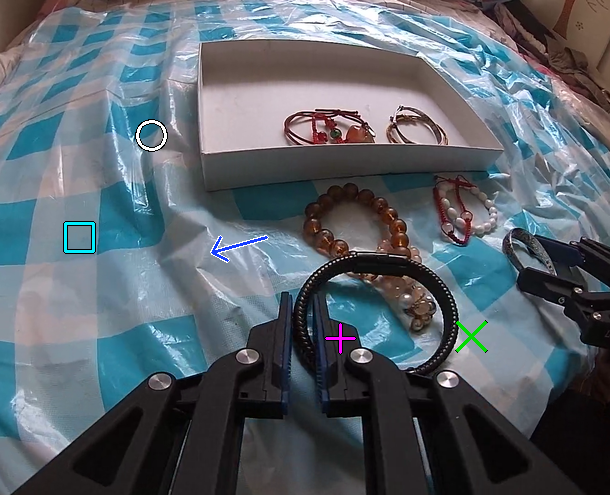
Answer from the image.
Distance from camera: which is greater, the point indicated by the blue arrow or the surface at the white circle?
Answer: The surface at the white circle.
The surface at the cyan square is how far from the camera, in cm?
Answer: 14.1 centimeters.
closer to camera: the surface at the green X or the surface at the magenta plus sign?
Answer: The surface at the magenta plus sign.
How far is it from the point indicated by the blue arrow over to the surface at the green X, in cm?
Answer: 14.2 centimeters.
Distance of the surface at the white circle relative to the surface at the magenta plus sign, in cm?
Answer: 21.7 centimeters.
